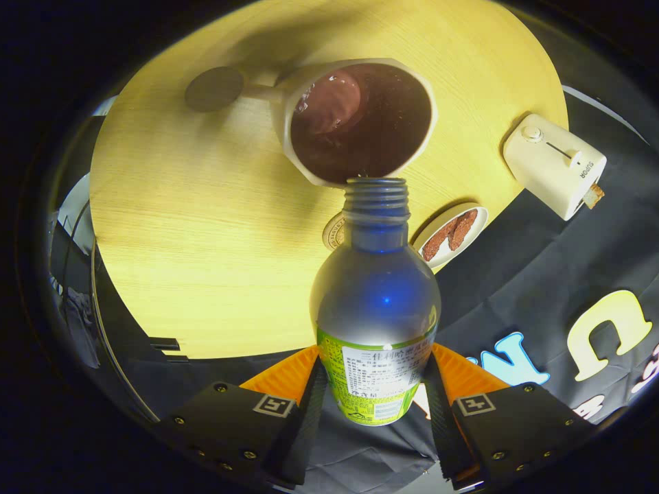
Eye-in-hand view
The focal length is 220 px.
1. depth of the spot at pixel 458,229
395mm
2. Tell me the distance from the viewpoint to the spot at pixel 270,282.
330mm
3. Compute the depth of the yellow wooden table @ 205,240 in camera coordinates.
234mm
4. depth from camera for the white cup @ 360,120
154mm
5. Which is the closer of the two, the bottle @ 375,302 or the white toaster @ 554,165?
the bottle
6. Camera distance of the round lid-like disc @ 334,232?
297mm
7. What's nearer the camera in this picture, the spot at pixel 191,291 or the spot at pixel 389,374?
the spot at pixel 389,374
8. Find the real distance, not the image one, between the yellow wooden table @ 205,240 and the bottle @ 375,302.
227mm
